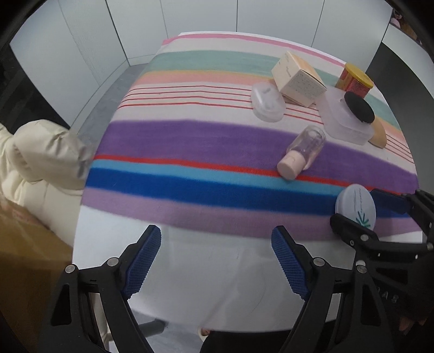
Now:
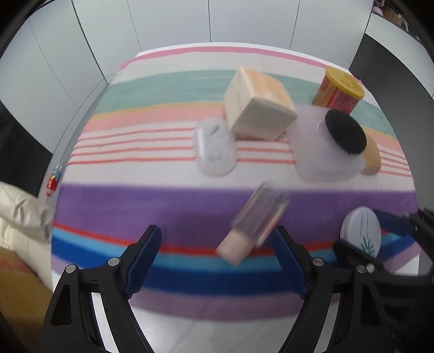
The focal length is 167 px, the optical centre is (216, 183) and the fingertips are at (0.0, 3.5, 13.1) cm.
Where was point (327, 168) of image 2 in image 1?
[347, 128]
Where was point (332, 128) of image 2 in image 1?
[349, 103]
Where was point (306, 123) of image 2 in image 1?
[331, 97]
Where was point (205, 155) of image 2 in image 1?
[263, 104]
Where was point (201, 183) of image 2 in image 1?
[258, 124]
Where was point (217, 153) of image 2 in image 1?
[271, 105]
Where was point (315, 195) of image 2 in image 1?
[339, 147]
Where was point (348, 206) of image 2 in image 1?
[363, 163]
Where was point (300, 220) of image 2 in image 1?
[330, 161]
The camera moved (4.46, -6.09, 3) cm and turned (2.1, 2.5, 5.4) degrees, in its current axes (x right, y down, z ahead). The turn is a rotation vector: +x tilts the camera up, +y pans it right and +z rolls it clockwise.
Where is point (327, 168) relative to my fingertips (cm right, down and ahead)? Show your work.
Same point in image 1: (347, 128)
Lens distortion: too large to triangulate
Depth by eye ≈ 12.1 cm
Right of the camera ≈ 9.7 cm
Down from the camera ≈ -1.3 cm
From the fingertips = (right, down, depth) - fingertips = (9.7, -1.3, 12.1) - (0.0, 3.5, 13.1) = (9.7, -4.8, -1.0) cm
If I closed now, would that point be between the fingertips? no
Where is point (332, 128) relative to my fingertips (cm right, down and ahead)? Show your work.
Same point in image 1: (349, 103)
Lens distortion: too large to triangulate
Depth by eye ≈ 11.9 cm
Right of the camera ≈ 10.6 cm
Down from the camera ≈ -5.1 cm
From the fingertips = (right, down, depth) - fingertips = (10.6, -5.1, 11.9) - (0.0, 3.5, 13.1) = (10.6, -8.6, -1.2) cm
If I closed now, would that point be between the fingertips? no
